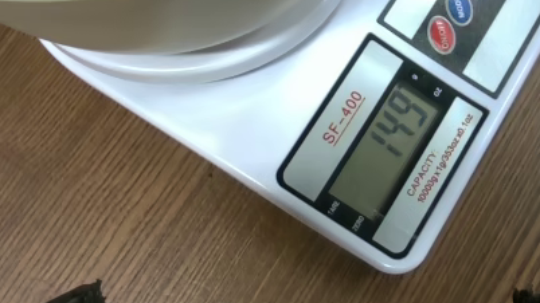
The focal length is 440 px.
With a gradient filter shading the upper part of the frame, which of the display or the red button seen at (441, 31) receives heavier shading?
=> the red button
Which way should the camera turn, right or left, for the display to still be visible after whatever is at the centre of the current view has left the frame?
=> right
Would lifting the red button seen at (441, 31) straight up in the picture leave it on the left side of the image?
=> no
